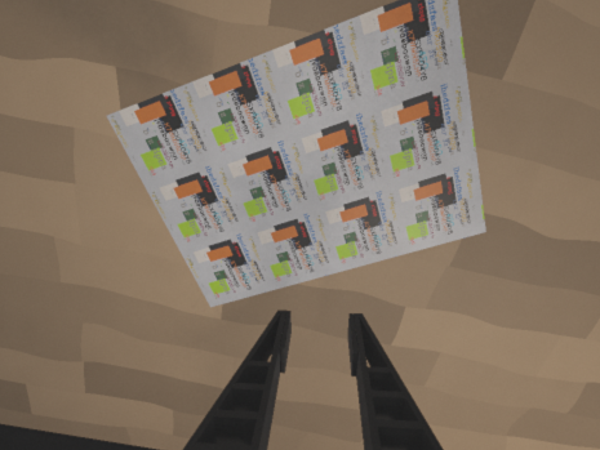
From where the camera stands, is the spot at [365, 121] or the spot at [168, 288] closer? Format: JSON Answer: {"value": "spot at [365, 121]"}
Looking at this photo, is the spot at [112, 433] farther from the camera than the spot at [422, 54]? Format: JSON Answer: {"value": true}
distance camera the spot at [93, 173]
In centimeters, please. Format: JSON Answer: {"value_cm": 28.7}
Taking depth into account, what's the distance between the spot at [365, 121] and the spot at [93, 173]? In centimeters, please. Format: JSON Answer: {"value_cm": 25.4}
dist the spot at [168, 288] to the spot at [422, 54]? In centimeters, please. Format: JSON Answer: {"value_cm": 32.8}
